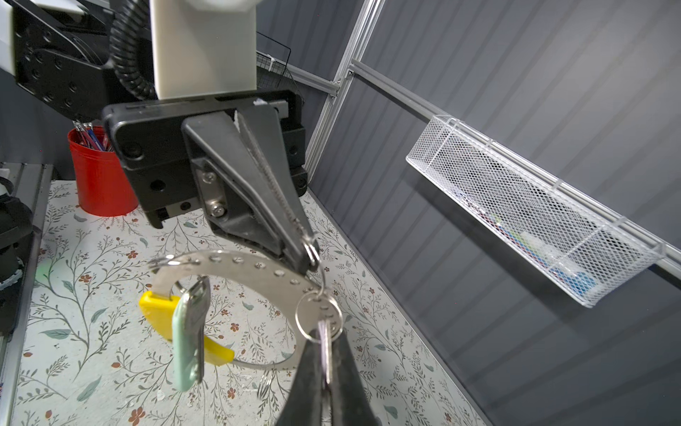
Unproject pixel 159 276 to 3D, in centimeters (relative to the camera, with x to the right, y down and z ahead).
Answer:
(-6.7, 2.6, 9.5)

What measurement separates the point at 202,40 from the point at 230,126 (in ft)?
0.130

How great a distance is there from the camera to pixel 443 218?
62.9 centimetres

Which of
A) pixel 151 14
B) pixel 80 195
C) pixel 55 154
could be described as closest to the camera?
pixel 151 14

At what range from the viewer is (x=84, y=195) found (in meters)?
0.503

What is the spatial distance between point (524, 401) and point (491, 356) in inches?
3.54

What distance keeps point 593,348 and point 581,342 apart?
0.015 metres

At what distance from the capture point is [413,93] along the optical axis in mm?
649

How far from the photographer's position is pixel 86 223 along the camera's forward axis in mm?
503

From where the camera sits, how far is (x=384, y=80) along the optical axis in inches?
28.33

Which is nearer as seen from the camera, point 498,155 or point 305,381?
point 305,381

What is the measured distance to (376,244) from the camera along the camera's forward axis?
31.45 inches

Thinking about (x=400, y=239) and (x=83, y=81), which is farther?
(x=400, y=239)

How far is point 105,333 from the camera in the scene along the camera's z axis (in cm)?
38.1

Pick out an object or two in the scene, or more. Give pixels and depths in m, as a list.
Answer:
- key [326, 344]: 0.081 m

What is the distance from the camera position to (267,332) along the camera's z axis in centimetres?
48.9

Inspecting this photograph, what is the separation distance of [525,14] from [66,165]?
109.4 cm

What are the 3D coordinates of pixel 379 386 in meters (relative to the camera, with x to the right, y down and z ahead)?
(0.108, 0.351, 0.501)
